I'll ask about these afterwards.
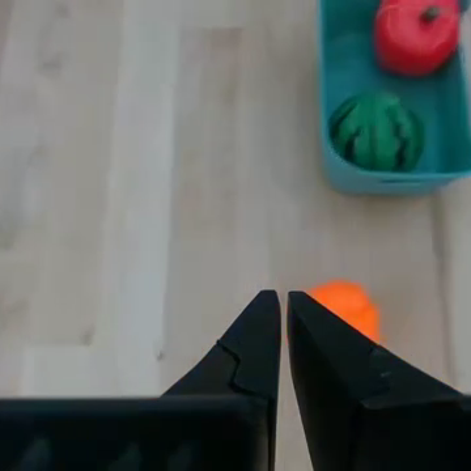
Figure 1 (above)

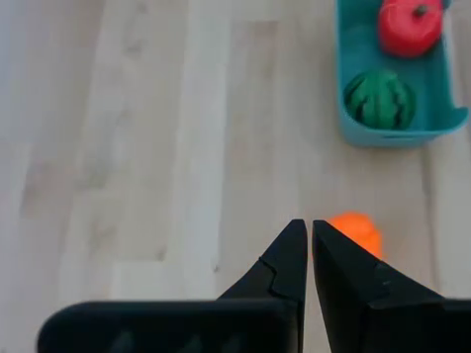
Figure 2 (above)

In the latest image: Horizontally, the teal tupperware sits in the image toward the right.
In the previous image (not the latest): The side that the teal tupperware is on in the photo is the right.
